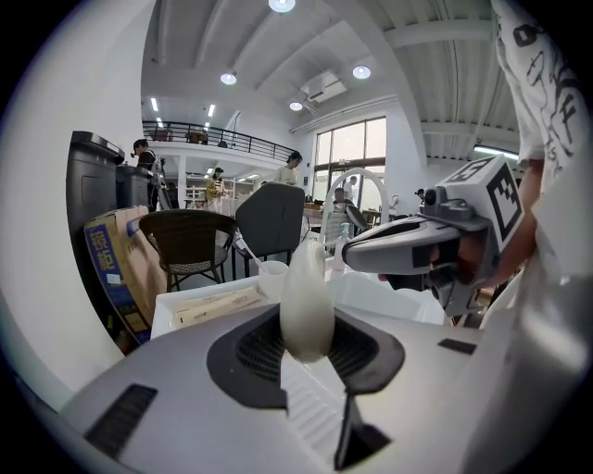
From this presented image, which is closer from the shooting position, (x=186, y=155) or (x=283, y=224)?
(x=283, y=224)

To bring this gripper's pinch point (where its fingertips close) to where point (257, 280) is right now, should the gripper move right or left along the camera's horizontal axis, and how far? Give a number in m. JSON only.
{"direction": "left", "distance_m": 0.131}

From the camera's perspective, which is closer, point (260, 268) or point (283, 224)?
point (260, 268)

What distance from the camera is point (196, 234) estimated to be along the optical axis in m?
0.529

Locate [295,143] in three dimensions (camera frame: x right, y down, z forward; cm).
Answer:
(-22.3, -462.5, 616.1)

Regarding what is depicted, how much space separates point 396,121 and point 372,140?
107.9 centimetres

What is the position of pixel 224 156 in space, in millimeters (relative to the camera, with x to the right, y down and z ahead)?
(-2852, -3025, 4523)

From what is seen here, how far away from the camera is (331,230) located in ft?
6.187

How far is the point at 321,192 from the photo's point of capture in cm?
606.2

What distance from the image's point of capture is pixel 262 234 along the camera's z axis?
0.753m

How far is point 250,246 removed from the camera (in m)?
0.742

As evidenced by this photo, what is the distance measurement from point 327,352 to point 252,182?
6912 mm

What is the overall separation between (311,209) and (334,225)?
47.3cm

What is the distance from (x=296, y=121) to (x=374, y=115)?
3754 mm

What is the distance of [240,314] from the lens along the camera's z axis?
8.4 cm

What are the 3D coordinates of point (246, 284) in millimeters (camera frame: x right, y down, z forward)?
(-146, 135, 361)

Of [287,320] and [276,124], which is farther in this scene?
[276,124]

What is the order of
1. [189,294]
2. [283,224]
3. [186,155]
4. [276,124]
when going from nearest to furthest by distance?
[189,294] < [283,224] < [186,155] < [276,124]

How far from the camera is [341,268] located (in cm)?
54.7

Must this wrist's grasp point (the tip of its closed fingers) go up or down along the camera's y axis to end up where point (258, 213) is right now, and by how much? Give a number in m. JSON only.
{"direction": "up", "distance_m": 0.169}

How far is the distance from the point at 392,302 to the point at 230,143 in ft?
21.568

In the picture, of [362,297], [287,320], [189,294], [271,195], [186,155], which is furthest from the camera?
[186,155]

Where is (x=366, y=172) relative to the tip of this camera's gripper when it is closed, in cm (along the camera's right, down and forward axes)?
(14.1, -19.5, 16.8)

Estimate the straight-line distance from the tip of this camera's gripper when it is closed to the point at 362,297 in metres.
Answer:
0.501

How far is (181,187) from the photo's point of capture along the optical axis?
3.772 m

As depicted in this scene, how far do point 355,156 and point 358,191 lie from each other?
1369 millimetres

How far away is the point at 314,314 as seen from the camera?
79mm
